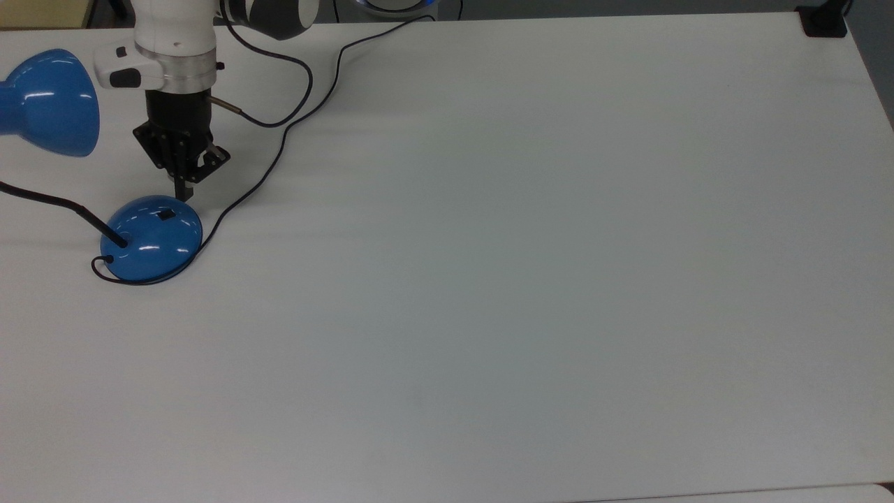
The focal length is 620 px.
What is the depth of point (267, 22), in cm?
71.8
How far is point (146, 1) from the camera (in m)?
0.64
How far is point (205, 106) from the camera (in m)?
0.75
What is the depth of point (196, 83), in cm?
71.3
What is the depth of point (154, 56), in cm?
67.8
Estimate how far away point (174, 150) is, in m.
0.80
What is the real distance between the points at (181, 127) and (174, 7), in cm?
15.0
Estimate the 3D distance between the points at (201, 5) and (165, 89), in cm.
10.6
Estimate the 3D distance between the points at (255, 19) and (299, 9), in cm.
5.5
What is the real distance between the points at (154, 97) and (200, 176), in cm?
12.0
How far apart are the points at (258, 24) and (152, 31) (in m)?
0.12
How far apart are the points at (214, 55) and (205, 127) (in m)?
0.09
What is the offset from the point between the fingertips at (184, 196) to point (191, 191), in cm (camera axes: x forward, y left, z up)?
-1.3, -1.5, 0.5
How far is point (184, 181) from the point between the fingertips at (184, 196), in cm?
4.2
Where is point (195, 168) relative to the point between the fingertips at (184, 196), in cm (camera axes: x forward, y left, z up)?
-3.0, -2.8, 3.5
